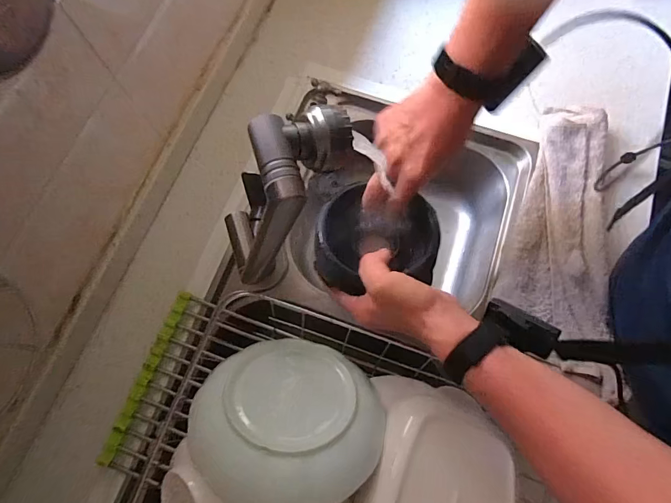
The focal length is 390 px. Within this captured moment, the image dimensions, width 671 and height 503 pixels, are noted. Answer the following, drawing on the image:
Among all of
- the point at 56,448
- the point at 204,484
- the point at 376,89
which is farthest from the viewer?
the point at 376,89

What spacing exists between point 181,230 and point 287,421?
13.10 inches

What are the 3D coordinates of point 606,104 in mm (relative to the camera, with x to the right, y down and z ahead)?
(447, -242, 638)

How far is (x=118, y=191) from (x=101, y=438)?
317 mm

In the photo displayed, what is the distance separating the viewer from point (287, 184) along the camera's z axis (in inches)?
9.85

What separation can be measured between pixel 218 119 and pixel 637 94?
2.197ft

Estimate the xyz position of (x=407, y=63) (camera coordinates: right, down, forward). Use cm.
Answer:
(12.3, -32.1, 66.1)

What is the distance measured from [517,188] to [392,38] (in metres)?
0.35

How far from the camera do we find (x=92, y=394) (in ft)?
1.66

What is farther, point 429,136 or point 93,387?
point 93,387

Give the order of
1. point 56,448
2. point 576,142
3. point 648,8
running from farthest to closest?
point 648,8 > point 576,142 > point 56,448

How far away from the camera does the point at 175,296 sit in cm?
54.3

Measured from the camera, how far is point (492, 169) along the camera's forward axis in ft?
2.09

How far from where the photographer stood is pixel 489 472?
0.39m

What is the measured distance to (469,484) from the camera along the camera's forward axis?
15.07 inches

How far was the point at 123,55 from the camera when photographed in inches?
16.96

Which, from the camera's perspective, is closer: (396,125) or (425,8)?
(396,125)

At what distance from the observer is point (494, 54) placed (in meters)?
0.35

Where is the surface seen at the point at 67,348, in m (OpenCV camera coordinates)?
(-0.344, 0.124, 0.496)

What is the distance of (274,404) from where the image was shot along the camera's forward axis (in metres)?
0.39

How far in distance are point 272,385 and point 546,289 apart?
39.2cm

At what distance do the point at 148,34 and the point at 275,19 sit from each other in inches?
11.48

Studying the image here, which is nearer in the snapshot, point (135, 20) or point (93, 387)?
point (135, 20)
